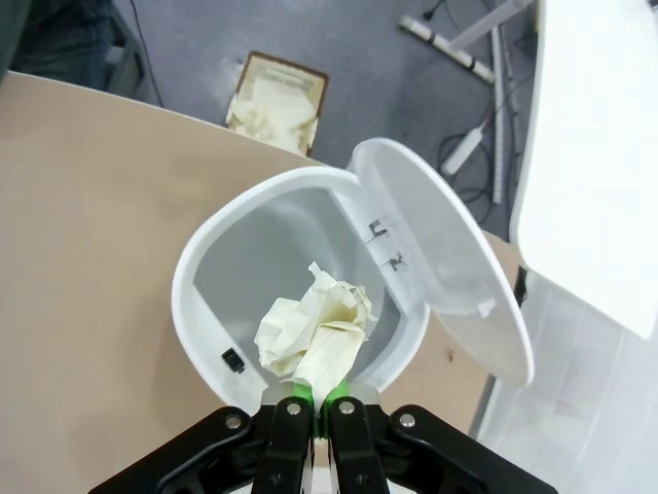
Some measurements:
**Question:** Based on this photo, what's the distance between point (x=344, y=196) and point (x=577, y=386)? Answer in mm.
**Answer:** 1393 millimeters

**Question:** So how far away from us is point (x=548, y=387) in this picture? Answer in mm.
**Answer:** 1236 millimeters

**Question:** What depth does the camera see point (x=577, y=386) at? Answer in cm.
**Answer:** 111.3 centimeters

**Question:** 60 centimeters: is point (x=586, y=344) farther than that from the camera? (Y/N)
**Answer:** Y

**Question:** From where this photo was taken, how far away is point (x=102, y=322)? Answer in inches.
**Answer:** 10.6 inches

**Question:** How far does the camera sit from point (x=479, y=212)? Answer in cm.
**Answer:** 147.5 centimeters

